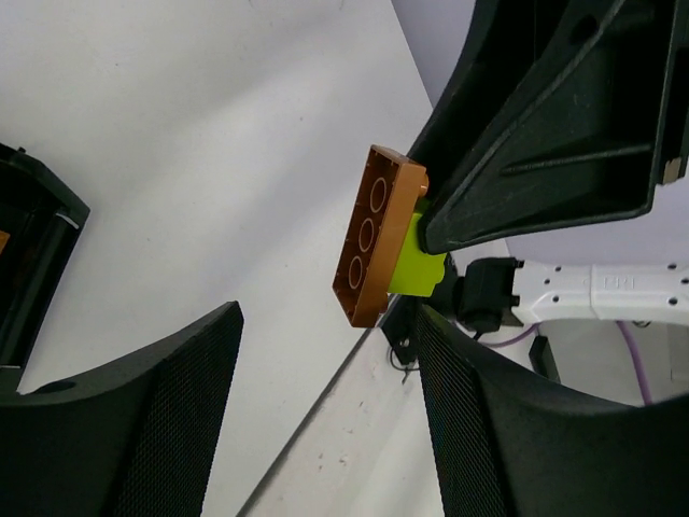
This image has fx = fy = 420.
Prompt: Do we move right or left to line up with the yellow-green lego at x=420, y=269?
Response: Right.

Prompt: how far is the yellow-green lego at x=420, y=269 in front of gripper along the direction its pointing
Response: 0.013 meters.

